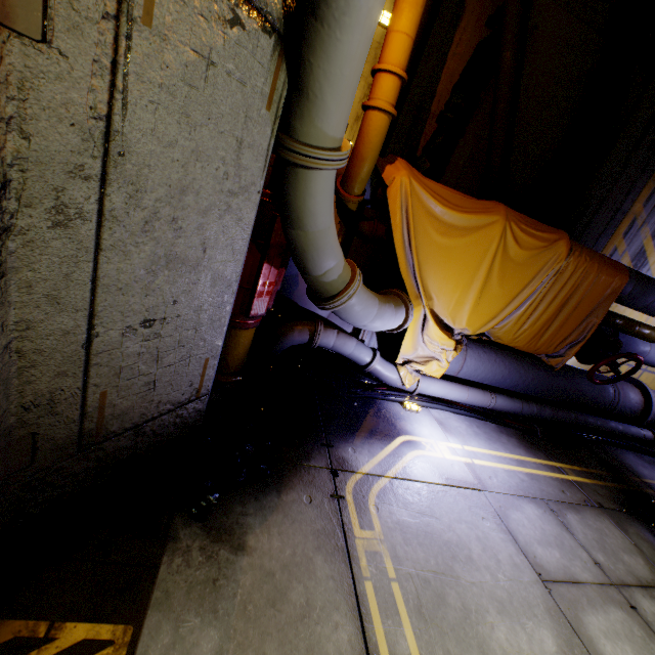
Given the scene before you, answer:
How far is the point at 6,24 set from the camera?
2.68 feet

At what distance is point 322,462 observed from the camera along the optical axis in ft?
8.72

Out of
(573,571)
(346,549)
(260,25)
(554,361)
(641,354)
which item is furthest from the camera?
(641,354)

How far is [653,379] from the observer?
280 inches

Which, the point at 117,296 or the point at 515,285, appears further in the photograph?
the point at 515,285

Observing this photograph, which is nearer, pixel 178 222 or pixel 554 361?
pixel 178 222

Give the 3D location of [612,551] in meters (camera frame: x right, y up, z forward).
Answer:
(2.52, -1.98, 2.89)

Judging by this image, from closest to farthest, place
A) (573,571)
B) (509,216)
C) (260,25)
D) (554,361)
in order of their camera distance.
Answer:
(260,25)
(573,571)
(509,216)
(554,361)

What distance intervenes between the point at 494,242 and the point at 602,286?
188cm

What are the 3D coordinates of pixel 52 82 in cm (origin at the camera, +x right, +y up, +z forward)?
(-79, 70, 94)

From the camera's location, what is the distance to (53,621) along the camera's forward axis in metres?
1.31

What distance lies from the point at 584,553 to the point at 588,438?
2638mm

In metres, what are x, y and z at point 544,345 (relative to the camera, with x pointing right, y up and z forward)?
(3.17, -0.26, 4.77)

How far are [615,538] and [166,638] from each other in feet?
12.5

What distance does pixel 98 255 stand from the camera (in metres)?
1.27

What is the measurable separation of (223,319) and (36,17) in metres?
1.47

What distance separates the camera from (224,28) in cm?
127

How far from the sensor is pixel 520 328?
459cm

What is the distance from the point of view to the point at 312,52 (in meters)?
1.46

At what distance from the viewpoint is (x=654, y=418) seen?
18.5 feet

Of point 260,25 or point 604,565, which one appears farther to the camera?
point 604,565

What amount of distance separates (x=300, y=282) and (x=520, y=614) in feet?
10.6

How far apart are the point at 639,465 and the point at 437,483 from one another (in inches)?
158
